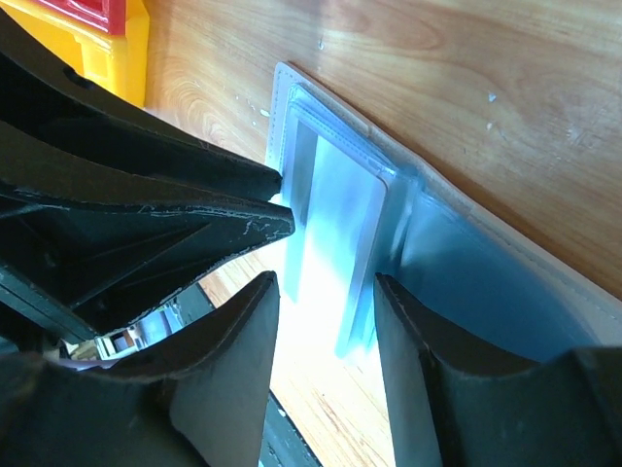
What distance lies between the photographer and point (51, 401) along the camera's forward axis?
34mm

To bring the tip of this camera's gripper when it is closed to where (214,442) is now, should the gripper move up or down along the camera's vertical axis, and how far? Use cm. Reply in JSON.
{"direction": "down", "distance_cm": 1.7}

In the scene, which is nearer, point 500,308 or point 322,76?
point 500,308

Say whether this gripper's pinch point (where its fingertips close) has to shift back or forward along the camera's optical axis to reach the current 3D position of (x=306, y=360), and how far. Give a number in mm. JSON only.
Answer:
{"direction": "forward", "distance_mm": 91}

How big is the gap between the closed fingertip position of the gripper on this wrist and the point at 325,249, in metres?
0.023

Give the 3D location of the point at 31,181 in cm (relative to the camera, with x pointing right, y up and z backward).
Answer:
(-6.3, 1.2, -9.6)

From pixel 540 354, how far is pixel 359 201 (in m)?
0.070

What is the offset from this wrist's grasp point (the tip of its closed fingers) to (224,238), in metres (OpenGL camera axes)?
(-0.032, 0.015, -0.004)

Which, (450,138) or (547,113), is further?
(450,138)

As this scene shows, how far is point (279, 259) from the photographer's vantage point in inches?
8.91

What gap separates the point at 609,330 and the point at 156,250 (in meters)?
0.127

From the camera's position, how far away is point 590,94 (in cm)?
7.9

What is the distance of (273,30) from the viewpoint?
0.163 m

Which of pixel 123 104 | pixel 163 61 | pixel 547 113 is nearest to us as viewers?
pixel 547 113

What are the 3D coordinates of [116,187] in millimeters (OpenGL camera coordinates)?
(-53, 13, -115)

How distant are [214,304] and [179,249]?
0.768ft

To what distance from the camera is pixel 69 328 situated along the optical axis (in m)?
0.137

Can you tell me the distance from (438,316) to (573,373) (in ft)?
0.217

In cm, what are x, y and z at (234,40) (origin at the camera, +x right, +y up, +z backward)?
(-3.5, 8.9, -19.2)

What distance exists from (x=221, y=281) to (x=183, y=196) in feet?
0.690

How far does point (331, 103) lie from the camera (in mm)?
144

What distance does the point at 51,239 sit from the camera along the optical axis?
127 millimetres

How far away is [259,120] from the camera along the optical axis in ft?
0.645

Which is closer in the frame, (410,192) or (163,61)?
(410,192)

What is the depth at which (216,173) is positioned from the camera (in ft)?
0.507

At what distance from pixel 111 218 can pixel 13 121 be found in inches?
1.43

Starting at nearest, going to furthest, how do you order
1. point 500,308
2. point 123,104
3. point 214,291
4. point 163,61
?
point 500,308 → point 123,104 → point 163,61 → point 214,291
